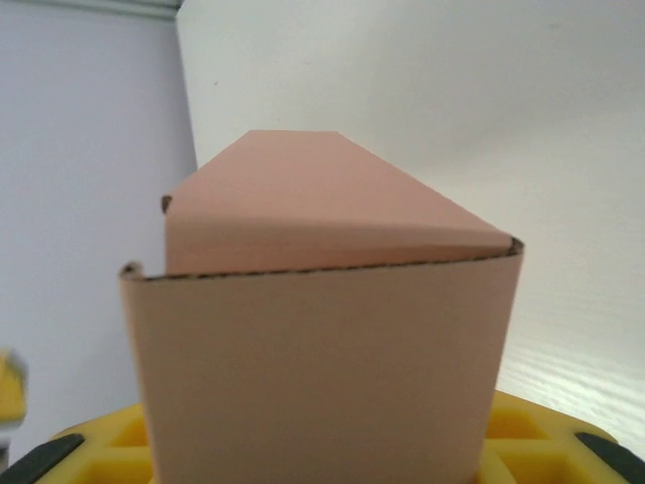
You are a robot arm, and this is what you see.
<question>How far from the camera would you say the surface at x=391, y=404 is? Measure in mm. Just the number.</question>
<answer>53</answer>
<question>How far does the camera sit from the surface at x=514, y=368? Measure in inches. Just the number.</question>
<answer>9.4</answer>
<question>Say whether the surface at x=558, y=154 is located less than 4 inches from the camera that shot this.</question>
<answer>Nope.</answer>
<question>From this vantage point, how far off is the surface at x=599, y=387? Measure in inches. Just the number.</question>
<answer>7.9</answer>
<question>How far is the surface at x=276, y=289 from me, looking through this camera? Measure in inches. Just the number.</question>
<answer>1.8</answer>
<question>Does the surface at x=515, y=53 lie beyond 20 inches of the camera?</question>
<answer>Nope.</answer>
